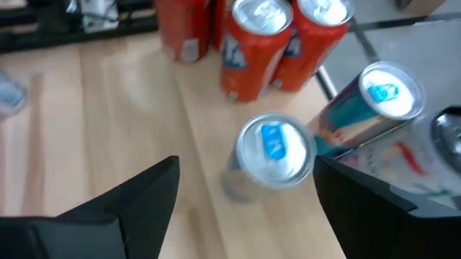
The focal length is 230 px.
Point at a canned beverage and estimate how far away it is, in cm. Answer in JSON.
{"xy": [274, 152], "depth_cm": 15.0}
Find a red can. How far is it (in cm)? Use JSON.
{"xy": [183, 14], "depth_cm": 24.8}
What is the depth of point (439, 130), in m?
0.15
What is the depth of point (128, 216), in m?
0.06
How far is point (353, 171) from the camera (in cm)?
8.6
